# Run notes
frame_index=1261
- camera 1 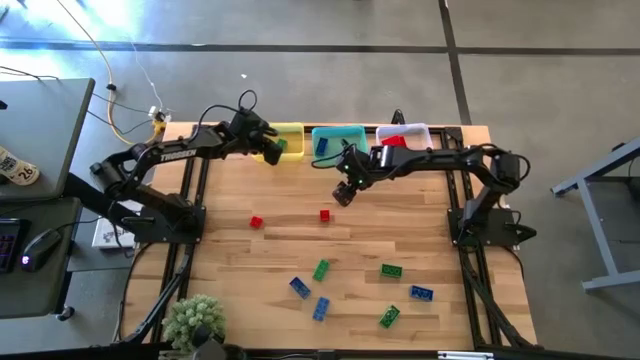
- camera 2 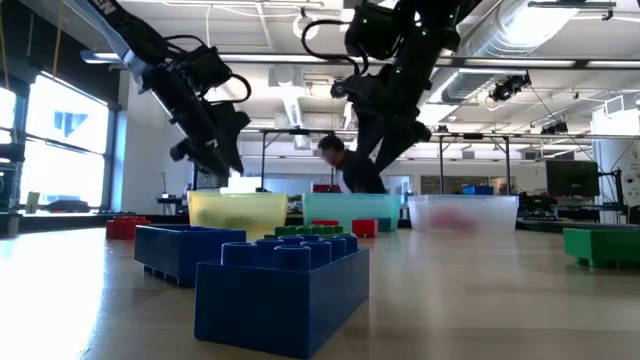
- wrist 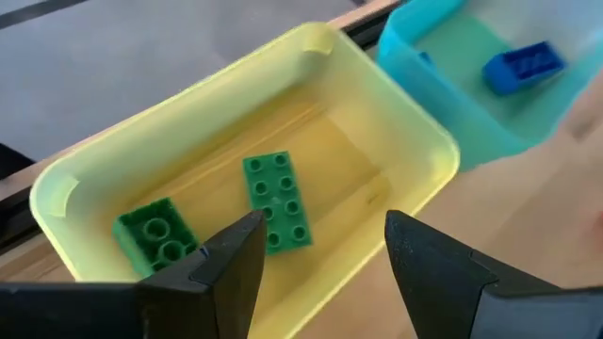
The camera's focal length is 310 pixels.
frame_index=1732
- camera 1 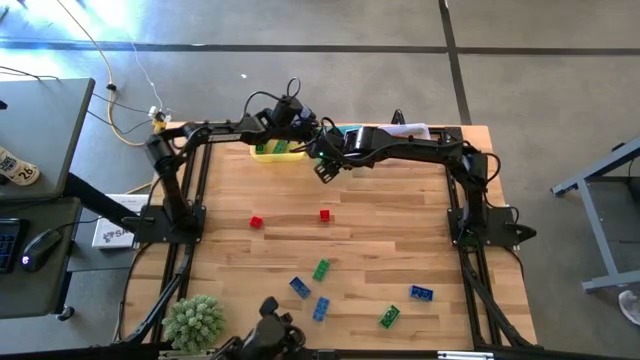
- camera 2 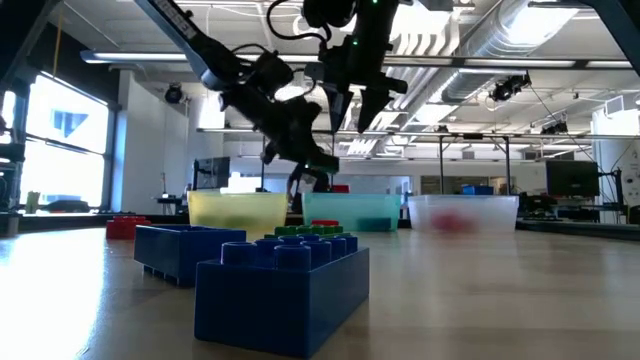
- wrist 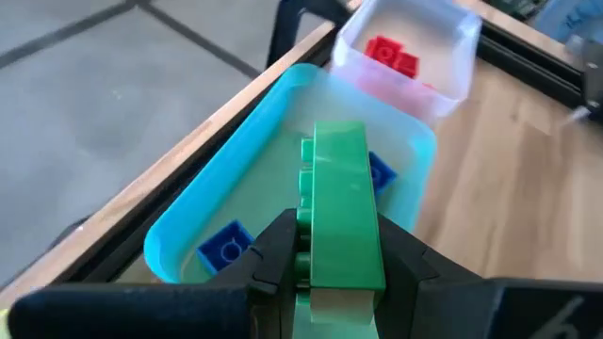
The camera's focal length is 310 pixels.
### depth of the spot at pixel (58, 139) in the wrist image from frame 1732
Roughly 115.6 centimeters.

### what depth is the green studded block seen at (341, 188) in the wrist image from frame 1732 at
Roughly 9.6 centimeters.

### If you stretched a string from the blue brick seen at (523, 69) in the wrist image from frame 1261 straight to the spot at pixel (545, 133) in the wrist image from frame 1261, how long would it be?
Roughly 11.2 centimeters.

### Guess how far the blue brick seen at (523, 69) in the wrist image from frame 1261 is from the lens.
Roughly 26.3 centimeters.

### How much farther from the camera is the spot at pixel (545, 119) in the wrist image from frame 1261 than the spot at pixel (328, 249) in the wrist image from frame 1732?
12.5 centimeters.

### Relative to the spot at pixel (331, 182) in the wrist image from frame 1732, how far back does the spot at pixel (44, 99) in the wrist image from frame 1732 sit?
Roughly 113.1 centimeters.

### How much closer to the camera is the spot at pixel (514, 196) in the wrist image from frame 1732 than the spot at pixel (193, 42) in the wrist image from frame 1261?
85.0 centimeters.

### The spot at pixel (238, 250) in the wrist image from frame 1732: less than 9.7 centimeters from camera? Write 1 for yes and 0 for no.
0

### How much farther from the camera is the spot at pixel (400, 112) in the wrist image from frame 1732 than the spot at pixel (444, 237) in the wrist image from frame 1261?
15.5 centimeters.

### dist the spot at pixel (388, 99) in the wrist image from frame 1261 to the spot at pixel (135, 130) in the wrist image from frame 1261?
Roughly 14.4 centimeters.

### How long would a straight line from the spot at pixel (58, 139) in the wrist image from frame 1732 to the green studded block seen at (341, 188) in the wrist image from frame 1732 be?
Roughly 142.8 centimeters.

